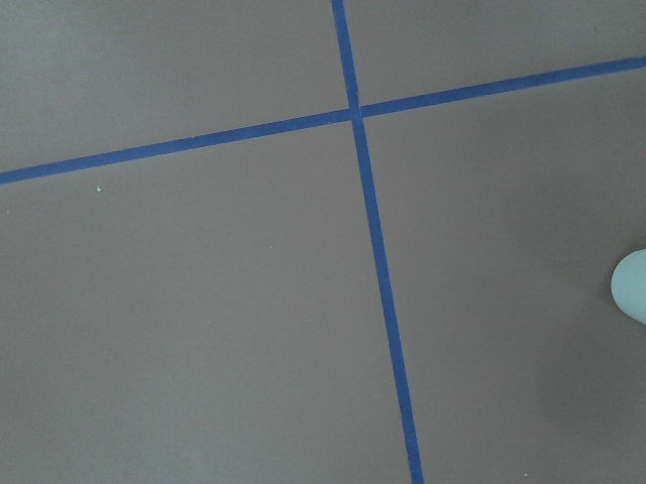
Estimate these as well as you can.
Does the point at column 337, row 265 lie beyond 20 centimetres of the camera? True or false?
True
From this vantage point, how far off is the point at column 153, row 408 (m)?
~0.394 metres
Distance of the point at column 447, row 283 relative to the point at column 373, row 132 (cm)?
~13.9 centimetres
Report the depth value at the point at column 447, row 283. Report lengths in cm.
~38.6 centimetres
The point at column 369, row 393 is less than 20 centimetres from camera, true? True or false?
False
